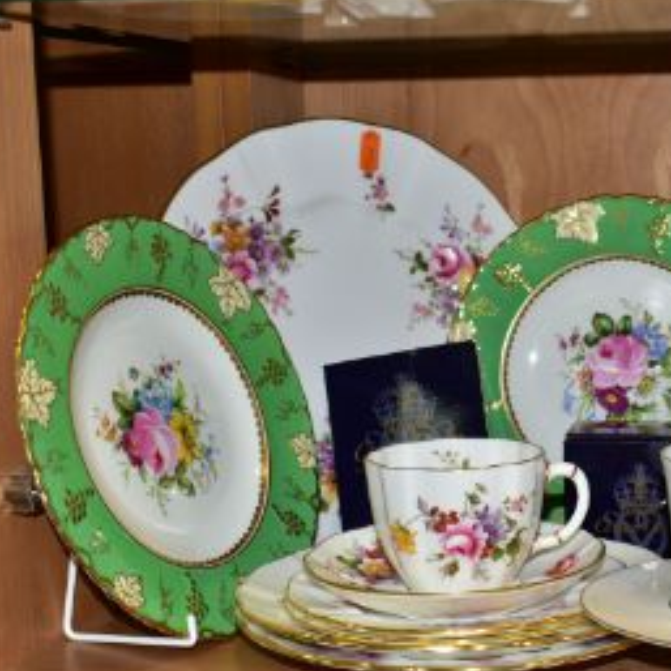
measured depth of the white plate with floral pattern seen at (343, 246):
136.6 cm
est. distance the green bordered plate seen at (160, 421) to the white plate with floral pattern seen at (343, 246):
20.5 cm
straight-line distance pixel (325, 599) to pixel (476, 424):
18.6 cm
additional distance pixel (476, 424) beyond pixel (437, 536):
17.2 cm
